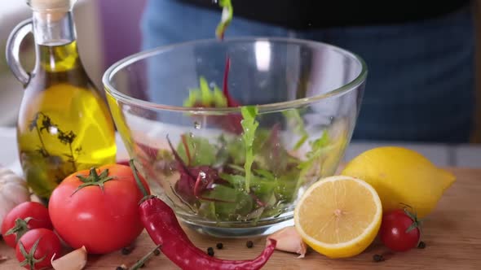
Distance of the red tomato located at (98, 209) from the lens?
72.9 cm
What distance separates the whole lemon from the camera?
76.6 cm
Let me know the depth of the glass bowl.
73.3 cm
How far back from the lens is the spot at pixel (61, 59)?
80.5 cm
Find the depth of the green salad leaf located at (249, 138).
71.9 cm
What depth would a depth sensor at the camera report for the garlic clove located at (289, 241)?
75.0 cm
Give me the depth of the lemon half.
72.6 cm
